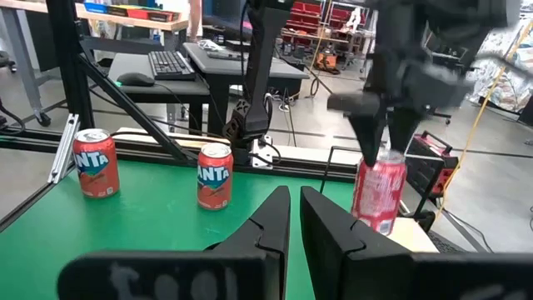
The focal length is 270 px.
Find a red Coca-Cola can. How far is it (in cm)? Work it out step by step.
Position in the image: (380, 179)
Endpoints: (355, 184), (401, 195)
Size in the image = sqrt((401 - 355)**2 + (195 - 184)**2) = 47 px
Physical size ~ 6.1 cm
Distance from the camera = focal length * physical size / size in the image = 270 * 6.1 / 47 = 35.0 cm
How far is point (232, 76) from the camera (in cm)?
104.2
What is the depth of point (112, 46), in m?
2.120
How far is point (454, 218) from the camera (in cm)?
212.9
